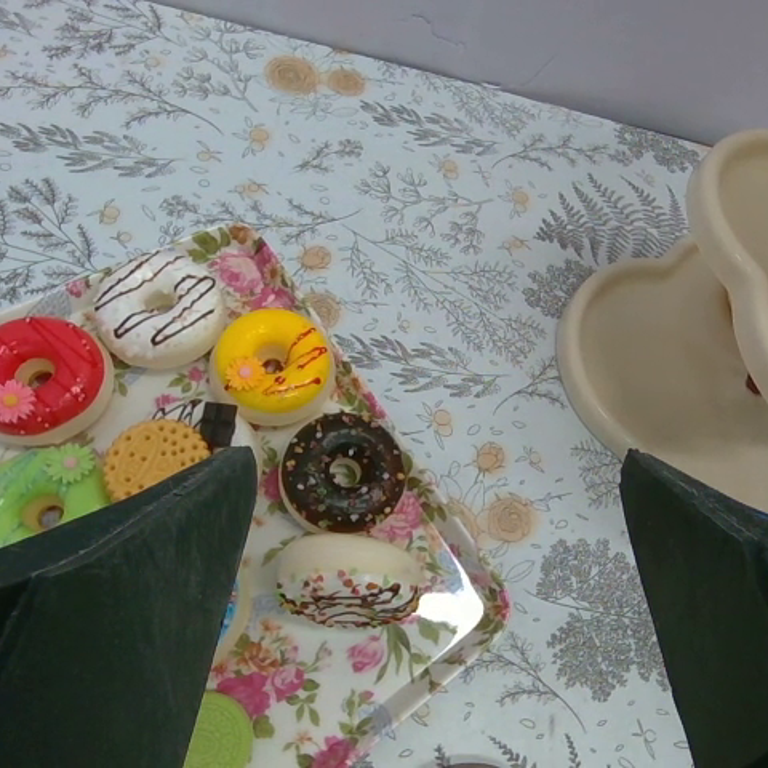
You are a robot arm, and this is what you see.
With the camera turning leftward, would whatever is at the centre of the current view leave the shot earlier or later than the white donut @ (160, 312)?
(A) later
(B) earlier
-> B
In a mirrored copy of this image, which would be further right, the chocolate donut @ (338, 444) or the white donut @ (160, 312)?
(A) the chocolate donut
(B) the white donut
-> B
Is the gripper's right side, from the camera's view, the side facing the chocolate donut @ (338, 444)?
(A) yes
(B) no
-> B
